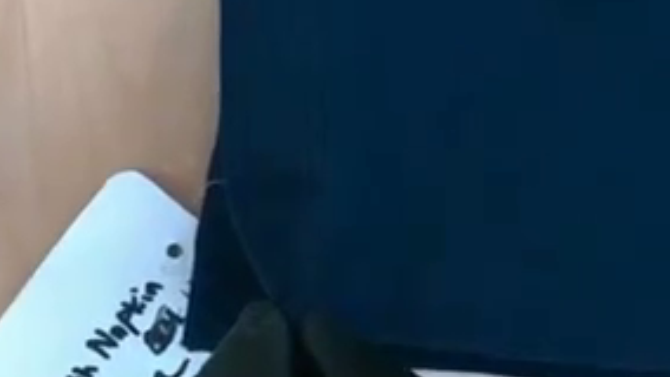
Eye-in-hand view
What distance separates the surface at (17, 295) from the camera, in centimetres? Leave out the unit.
13.6
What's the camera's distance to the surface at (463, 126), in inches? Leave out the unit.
5.4
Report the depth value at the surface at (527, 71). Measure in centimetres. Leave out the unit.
13.7
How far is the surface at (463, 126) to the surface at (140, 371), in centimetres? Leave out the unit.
7.3
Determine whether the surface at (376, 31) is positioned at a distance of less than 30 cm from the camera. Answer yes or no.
yes
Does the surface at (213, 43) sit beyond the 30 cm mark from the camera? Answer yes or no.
no
